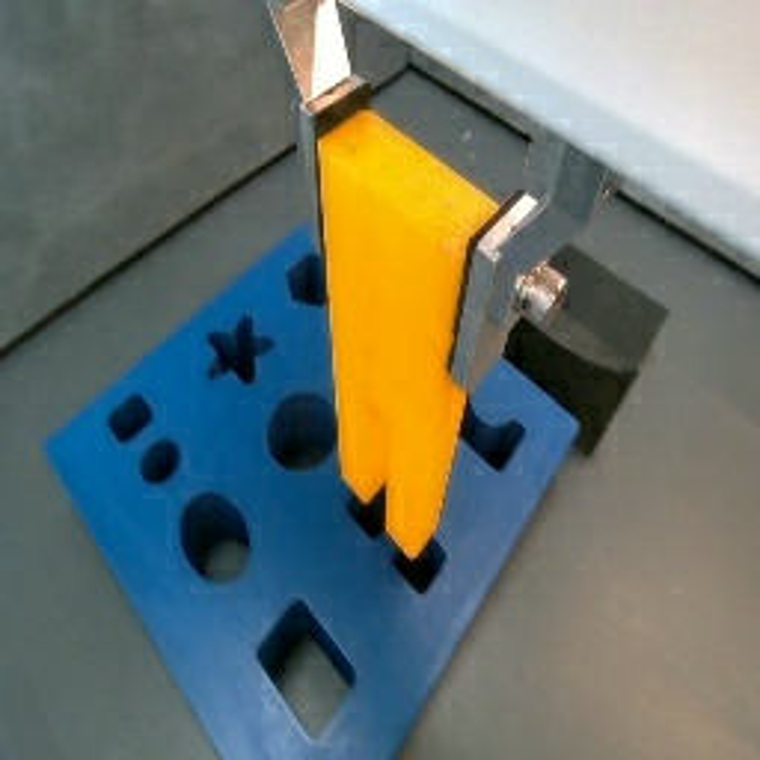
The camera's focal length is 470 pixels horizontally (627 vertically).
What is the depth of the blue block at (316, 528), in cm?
25.2
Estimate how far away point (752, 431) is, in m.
0.339
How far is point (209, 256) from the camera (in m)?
0.415
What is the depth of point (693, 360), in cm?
37.0
